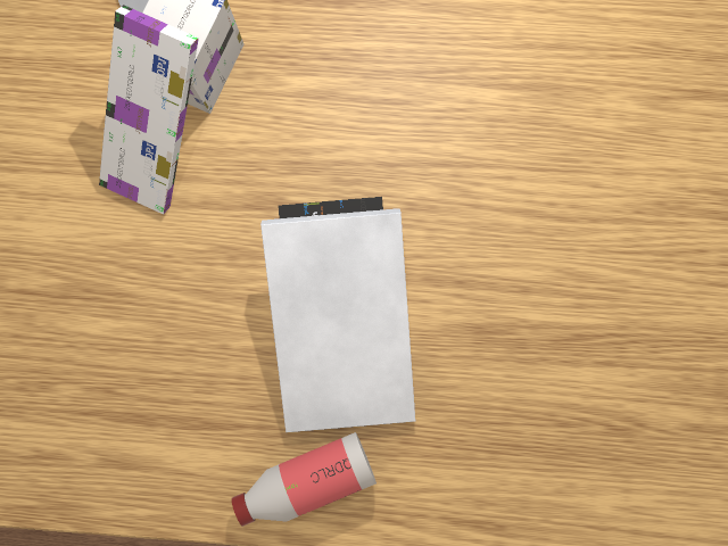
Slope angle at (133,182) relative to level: 49°
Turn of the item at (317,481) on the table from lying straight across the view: 23°
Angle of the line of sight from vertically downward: 6°
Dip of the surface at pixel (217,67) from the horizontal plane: 90°
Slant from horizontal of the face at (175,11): 0°
